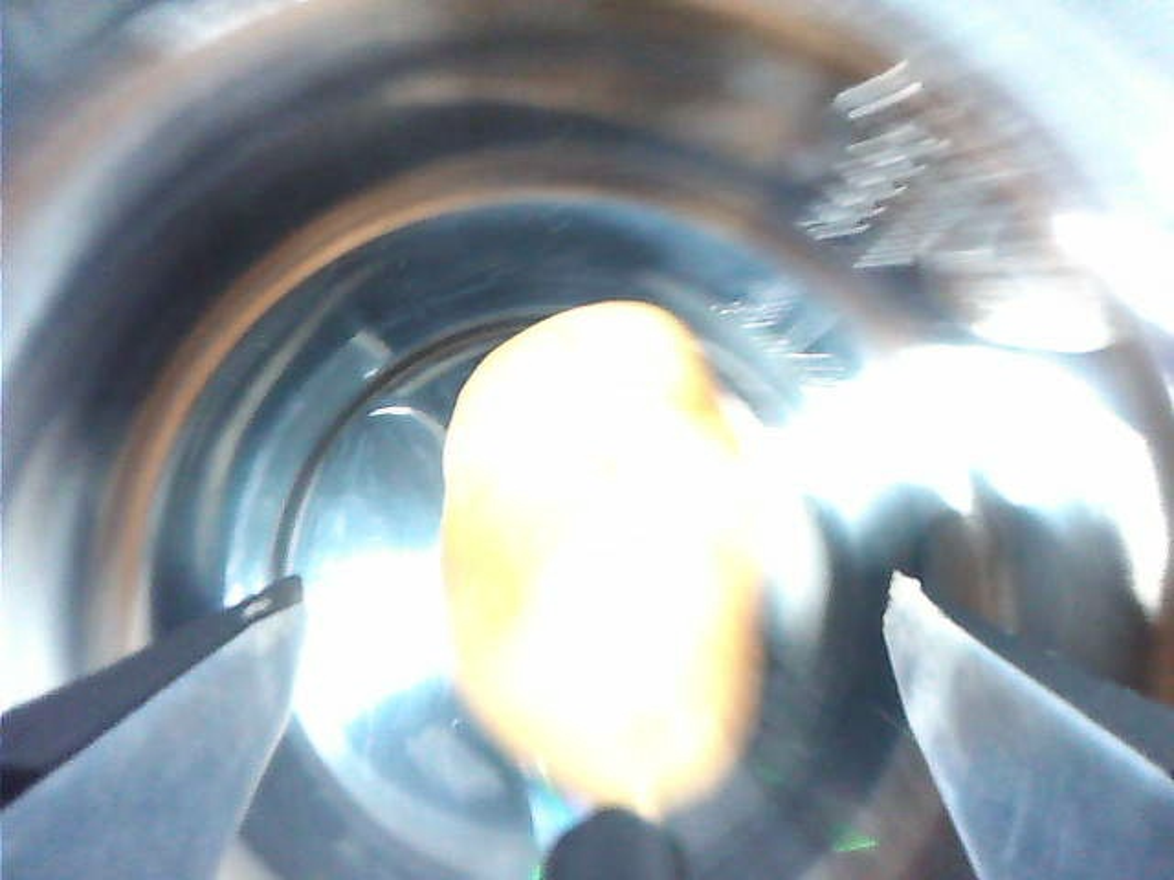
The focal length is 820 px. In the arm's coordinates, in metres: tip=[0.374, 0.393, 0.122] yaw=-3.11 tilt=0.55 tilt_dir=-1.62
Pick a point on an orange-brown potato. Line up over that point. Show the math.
Orange-brown potato: pixel (598, 550)
Spot straight below the gripper: (600, 596)
Error right in the image ≈ -0.001 m
Error up in the image ≈ 0.007 m
Image right, in the arm's axes = (cos(yaw), sin(yaw)) = (cos(-3.11), sin(-3.11)) = (-1.000, -0.032)
Image up, in the arm's axes = (-sin(yaw), cos(yaw)) = (0.032, -1.000)
Move = error right · image right + error up · image up = -0.001 · (-1.000, -0.032) + 0.007 · (0.032, -1.000) = (0.001, -0.007) m
New position = tip + move = (0.374, 0.393) + (0.001, -0.007) = (0.375, 0.386) m
Distance to move = √(0.001² + (-0.007)²) = 0.007 m
Lined up before the move (within 0.02 m)? 0.007 < 0.02, so yes
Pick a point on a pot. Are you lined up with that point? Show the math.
Pot: pixel (202, 367)
Spot straight below the gripper: (600, 596)
Error right in the image ≈ -0.084 m
Error up in the image ≈ 0.047 m
Image right, in the arm's axes = (cos(yaw), sin(yaw)) = (cos(-3.11), sin(-3.11)) = (-1.000, -0.032)
Image up, in the arm's axes = (-sin(yaw), cos(yaw)) = (0.032, -1.000)
Move = error right · image right + error up · image up = -0.084 · (-1.000, -0.032) + 0.047 · (0.032, -1.000) = (0.086, -0.044) m
New position = tip + move = (0.374, 0.393) + (0.086, -0.044) = (0.460, 0.349) m
Distance to move = √(0.086² + (-0.044)²) = 0.097 m
Lined up (within 0.02 m)? 0.097 ≥ 0.02, so no
